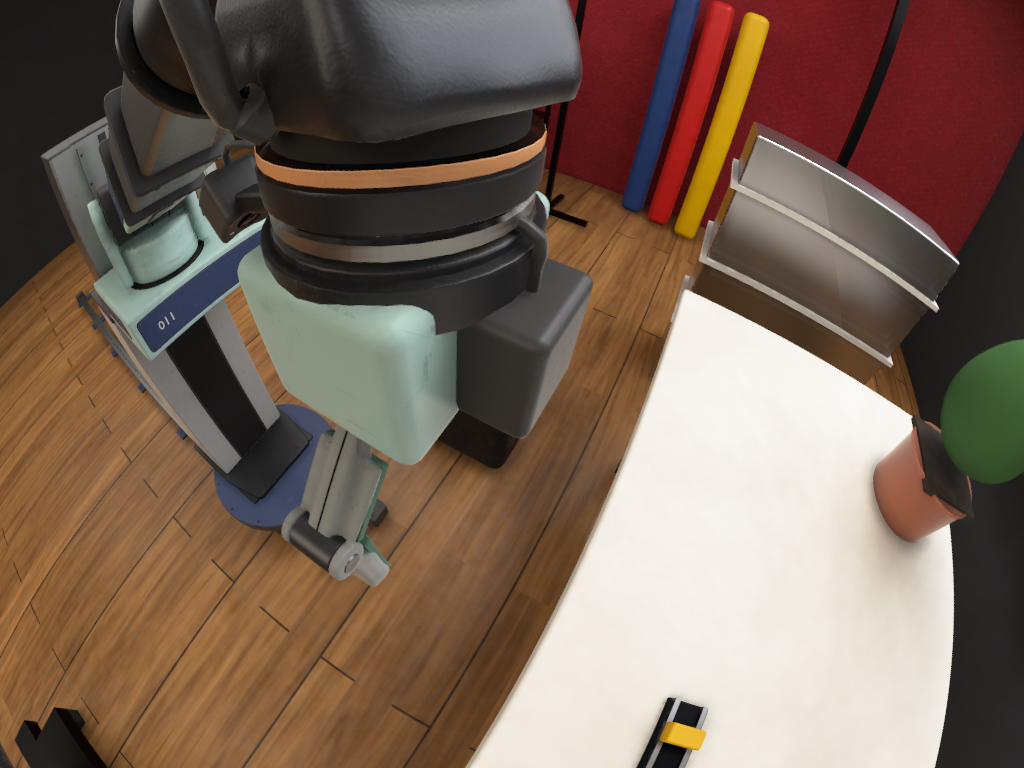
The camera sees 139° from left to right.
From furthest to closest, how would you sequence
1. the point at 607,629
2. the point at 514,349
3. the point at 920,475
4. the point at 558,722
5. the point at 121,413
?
1. the point at 121,413
2. the point at 920,475
3. the point at 607,629
4. the point at 558,722
5. the point at 514,349

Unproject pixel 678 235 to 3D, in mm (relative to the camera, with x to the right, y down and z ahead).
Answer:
(1207, -1076, 2769)

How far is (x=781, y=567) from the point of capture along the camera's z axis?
571 millimetres

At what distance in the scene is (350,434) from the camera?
0.376 feet

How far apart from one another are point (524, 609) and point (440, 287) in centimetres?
132.2

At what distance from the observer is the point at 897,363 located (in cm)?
227.8

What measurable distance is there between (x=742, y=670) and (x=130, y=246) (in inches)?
45.27

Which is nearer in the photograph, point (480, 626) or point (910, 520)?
point (910, 520)

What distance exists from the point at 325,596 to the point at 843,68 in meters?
3.877

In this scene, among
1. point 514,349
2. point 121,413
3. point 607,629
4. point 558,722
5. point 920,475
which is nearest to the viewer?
point 514,349

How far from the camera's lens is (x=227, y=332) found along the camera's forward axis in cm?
89.3

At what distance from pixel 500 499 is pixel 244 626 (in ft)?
3.240

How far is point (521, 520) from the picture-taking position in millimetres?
1375

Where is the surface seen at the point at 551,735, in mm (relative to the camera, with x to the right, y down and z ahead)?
(50, 448, 406)

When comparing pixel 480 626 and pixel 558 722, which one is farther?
pixel 480 626

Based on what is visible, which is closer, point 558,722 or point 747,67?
point 558,722

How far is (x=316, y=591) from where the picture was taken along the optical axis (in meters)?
1.127

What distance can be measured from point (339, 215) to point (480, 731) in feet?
4.404

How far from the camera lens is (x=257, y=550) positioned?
1.170m

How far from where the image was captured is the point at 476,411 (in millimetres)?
108

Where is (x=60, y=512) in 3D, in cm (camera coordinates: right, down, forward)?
(-197.6, 56.2, 101.5)

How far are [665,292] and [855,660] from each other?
2122 mm

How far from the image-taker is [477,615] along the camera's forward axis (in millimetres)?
1156
